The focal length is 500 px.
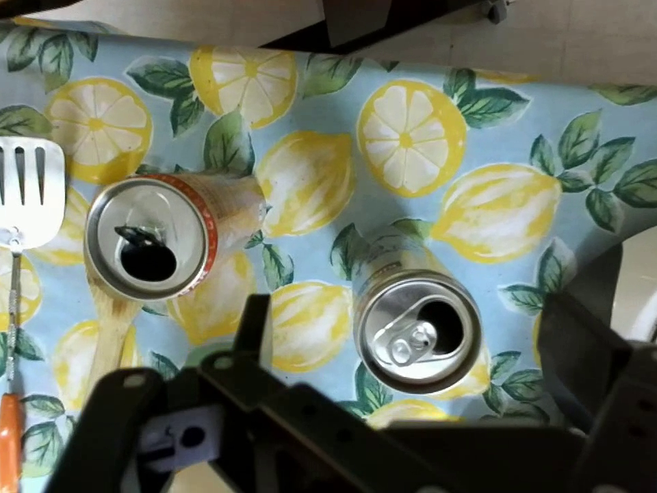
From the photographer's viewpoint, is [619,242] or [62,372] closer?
[619,242]

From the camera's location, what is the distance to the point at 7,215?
1.177ft

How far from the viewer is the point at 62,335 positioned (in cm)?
39.0

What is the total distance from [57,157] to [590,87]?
1.205 feet

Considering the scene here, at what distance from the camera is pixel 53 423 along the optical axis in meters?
0.405

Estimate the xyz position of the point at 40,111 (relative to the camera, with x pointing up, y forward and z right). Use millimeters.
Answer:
(98, 358, -208)

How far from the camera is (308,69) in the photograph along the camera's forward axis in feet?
1.139

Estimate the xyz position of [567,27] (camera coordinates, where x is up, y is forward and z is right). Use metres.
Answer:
(0.453, 1.054, 0.492)

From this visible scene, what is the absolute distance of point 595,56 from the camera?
106.4cm

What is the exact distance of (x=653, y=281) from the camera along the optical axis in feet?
1.054

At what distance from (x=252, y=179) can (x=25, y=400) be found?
0.863 feet

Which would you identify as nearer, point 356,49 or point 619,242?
point 619,242

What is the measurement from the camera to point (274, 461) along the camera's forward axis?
9.6 centimetres

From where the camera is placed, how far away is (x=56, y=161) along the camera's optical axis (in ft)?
1.126

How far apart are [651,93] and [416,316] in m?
0.257

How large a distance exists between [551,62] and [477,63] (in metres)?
0.154

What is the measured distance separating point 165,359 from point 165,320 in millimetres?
32

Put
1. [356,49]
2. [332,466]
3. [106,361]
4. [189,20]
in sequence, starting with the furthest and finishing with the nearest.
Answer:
[189,20], [356,49], [106,361], [332,466]

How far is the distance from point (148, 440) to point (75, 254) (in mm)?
326

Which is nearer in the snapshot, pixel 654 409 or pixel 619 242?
pixel 654 409

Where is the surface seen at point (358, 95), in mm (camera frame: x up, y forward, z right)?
(105, 349, 21)

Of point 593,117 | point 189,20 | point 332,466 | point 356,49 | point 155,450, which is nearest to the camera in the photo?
point 332,466

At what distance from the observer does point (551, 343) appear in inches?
6.05
